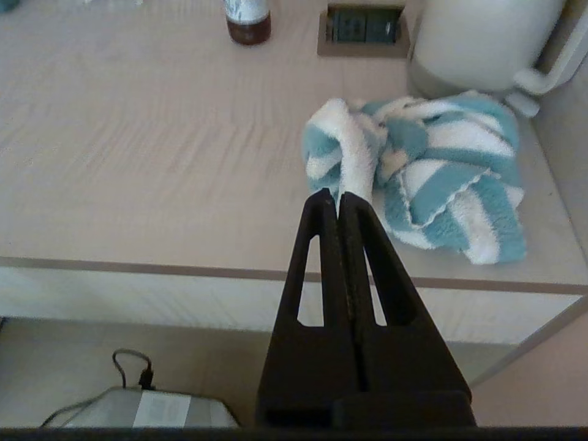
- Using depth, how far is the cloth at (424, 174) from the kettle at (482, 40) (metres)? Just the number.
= 0.171
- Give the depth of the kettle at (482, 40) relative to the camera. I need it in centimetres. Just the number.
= 39.7
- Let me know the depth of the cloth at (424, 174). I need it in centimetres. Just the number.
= 34.7
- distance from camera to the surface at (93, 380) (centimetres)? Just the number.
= 106.0
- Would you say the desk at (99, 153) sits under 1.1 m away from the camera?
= yes
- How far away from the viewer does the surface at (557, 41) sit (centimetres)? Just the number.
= 39.2
